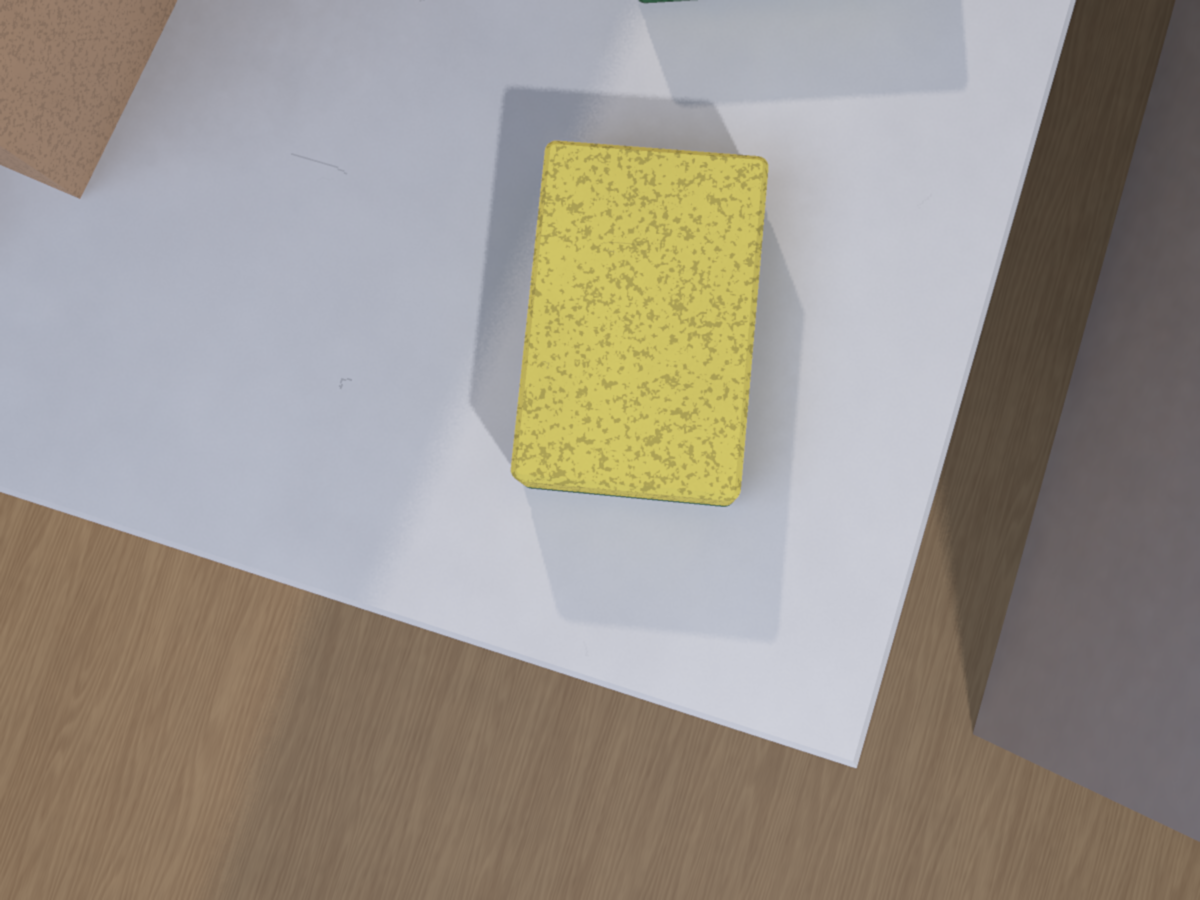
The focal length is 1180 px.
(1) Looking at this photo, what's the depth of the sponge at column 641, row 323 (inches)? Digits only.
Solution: 14.3
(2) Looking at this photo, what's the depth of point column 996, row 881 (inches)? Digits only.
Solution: 44.9
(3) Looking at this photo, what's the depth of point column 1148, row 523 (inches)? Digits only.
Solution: 34.8
